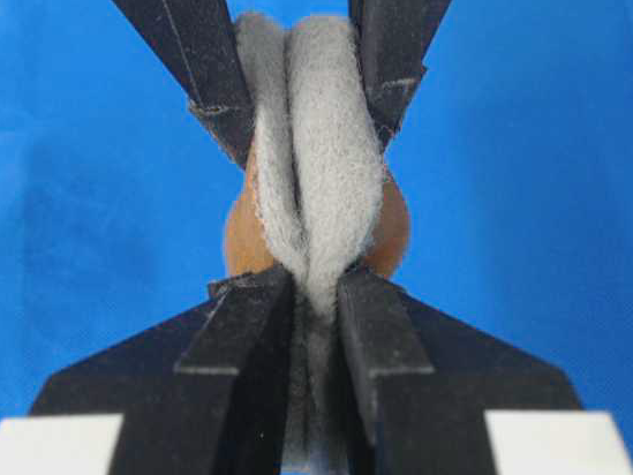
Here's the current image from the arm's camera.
Q1. Is the sponge at <311, 181> or is the point at <567, 125> the farther one from the camera? Reply in plain English.
A1. Between the point at <567, 125> and the sponge at <311, 181>, the one that lies farther from the camera is the point at <567, 125>.

Q2. how much behind the point at <542, 419> is the point at <533, 347>
Reply in plain English.
A2. From the viewpoint, the point at <533, 347> is farther than the point at <542, 419> by approximately 20.4 cm.

Q3. Range to the point at <521, 143>? Reply in plain English.
A3. The point at <521, 143> sits 31.2 cm from the camera.

Q4. Of the point at <328, 273> and the point at <179, 129>, which has the smaller depth? Reply in plain English.
A4. Of the two, the point at <328, 273> and the point at <179, 129>, the one nearest the camera is the point at <328, 273>.

Q5. What distance is the point at <562, 156> from the camera at? Reply in plain English.
A5. The point at <562, 156> is at a depth of 30.9 cm.

Q6. Distance of the point at <542, 419> relative to the point at <179, 129>? Reply in plain English.
A6. In the real scene, the point at <179, 129> and the point at <542, 419> are separated by 26.8 cm, point to point.

Q7. So how far is the point at <521, 143> from the sponge at <311, 181>? Reply in plain English.
A7. Measured point to point, the point at <521, 143> and the sponge at <311, 181> are 18.5 cm apart.

